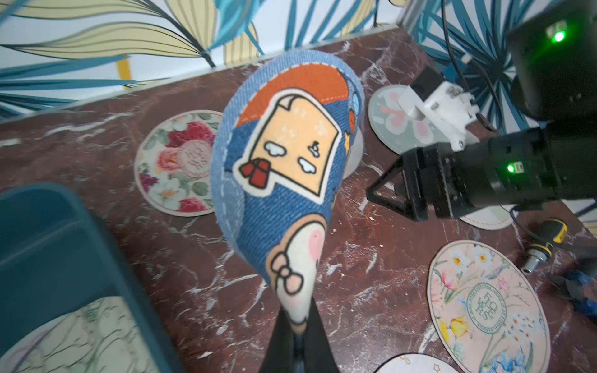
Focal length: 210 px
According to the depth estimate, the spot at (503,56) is 44.4 cm from the camera.
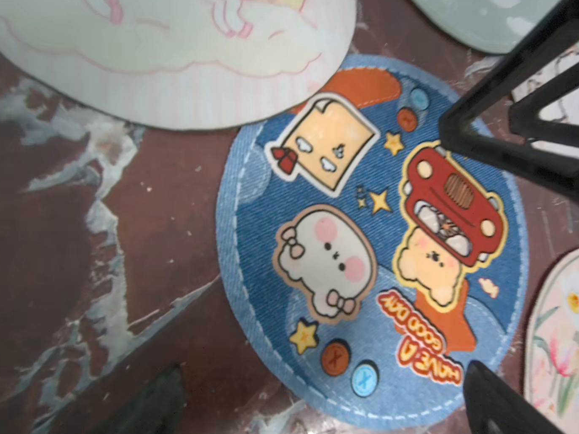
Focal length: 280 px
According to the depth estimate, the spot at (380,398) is 12.8 cm from the camera.
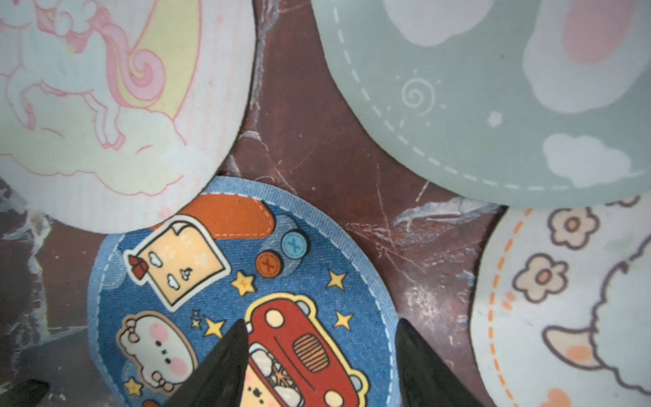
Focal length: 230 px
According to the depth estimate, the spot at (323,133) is 10.4 cm from the camera.
